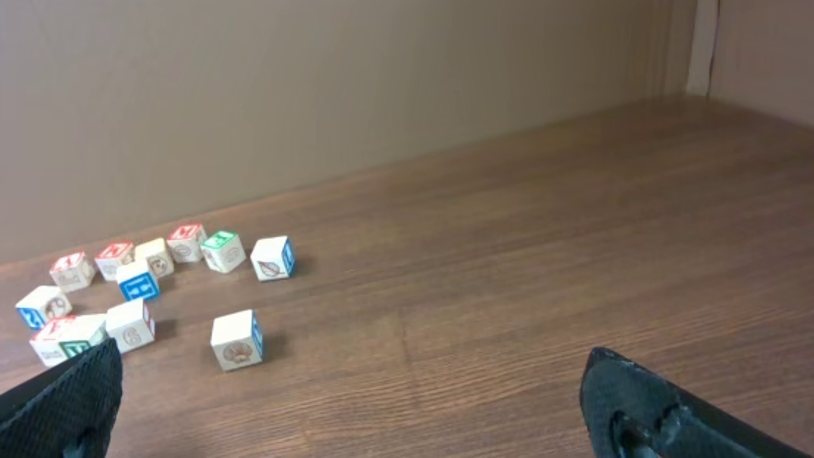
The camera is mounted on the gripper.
1. A mislabeled point sits on the blue-lettered cube @ [273, 254] although it was supposed to mark the pale cream cube @ [131, 329]. Is the mistake an offset to the right or left?
right
2. Which is nearer the right edge of the frame, the pale cream cube @ [131, 329] or the blue-lettered cube @ [273, 254]?
the blue-lettered cube
3. If y coordinates were measured upward from the bottom edge of the photo, which of the blue-lettered cube @ [273, 254] or the pale cream cube @ [131, 329] would have the smaller y?
the pale cream cube
